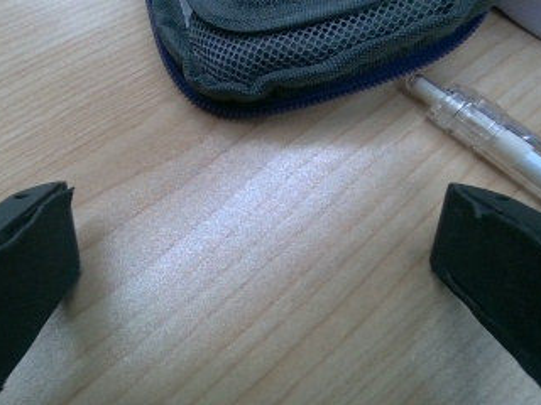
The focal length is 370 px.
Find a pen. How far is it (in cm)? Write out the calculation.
Position in the image: (464, 113)
Opposite edges: (493, 163), (521, 125)
Size in the image = sqrt((521 - 493)^2 + (163 - 125)^2) = 47 px
Actual size: about 1.3 cm
Distance = focal length * actual size / size in the image = 370 * 1.3 / 47 = 10.2 cm
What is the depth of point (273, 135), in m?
0.111
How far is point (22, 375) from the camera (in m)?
0.085
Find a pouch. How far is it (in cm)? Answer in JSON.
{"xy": [264, 56], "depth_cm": 10.5}
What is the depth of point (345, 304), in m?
0.092
